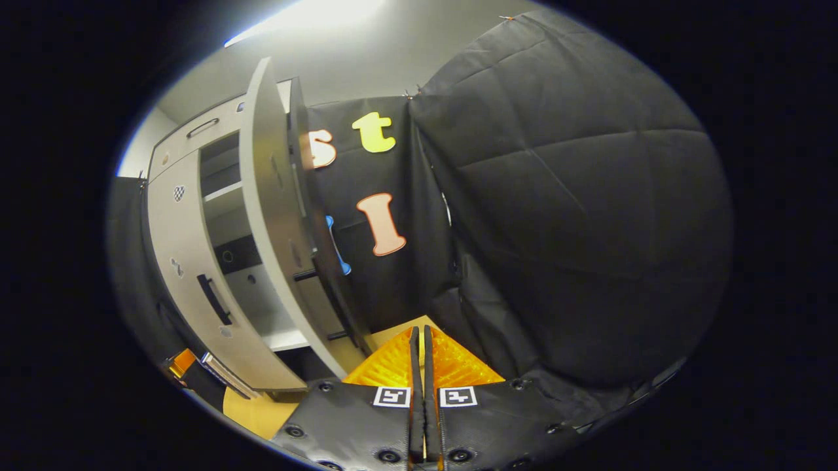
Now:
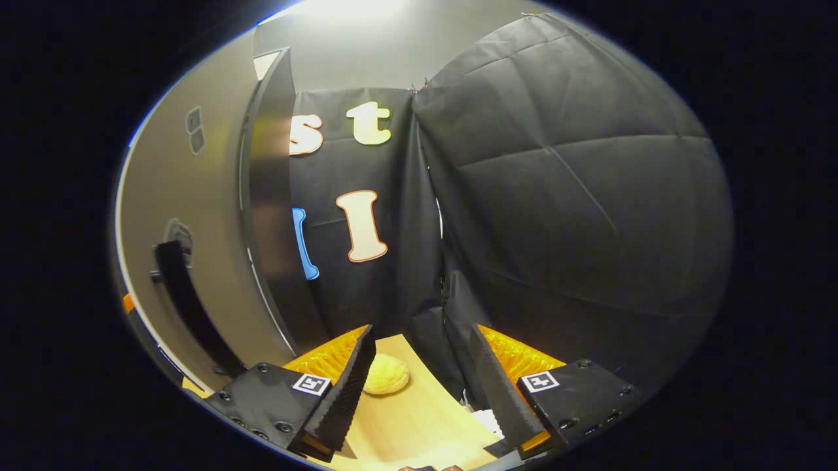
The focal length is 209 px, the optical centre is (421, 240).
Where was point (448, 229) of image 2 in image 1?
[456, 220]
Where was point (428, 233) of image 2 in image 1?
[438, 224]
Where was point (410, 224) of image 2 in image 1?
[423, 219]
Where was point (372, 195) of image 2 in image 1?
[387, 197]
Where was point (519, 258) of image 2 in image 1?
[516, 239]
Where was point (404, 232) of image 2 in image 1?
[418, 226]
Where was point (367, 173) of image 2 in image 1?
[380, 177]
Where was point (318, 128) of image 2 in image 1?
[329, 142]
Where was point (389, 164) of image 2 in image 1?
[398, 168]
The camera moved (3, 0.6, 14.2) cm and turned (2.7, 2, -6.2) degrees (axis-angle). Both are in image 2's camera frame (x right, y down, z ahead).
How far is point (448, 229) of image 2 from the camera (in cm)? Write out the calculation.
In image 1: (456, 220)
Lens distortion: small
Without the rotation = (456, 220) rotated by (-2.7, -2, 6.2) degrees = (450, 233)
Disparity in y = 233 - 229 = 4 px, too small to triangulate
Estimated depth ≈ 86.8 cm
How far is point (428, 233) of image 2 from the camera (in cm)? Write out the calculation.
In image 1: (438, 224)
Lens distortion: small
Without the rotation = (438, 224) rotated by (-2.7, -2, 6.2) degrees = (432, 235)
Disparity in x = 432 - 428 = 4 px, too small to triangulate
Estimated depth ≈ 90.3 cm
